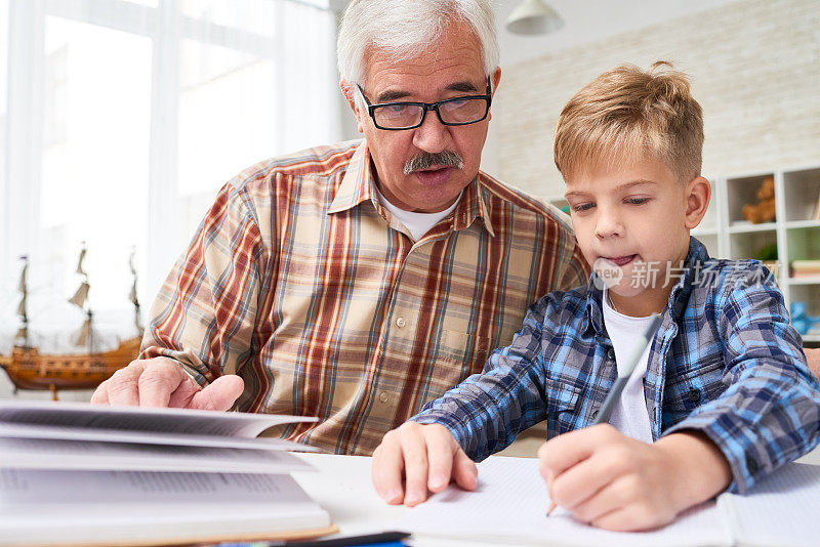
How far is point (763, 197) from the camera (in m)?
4.395
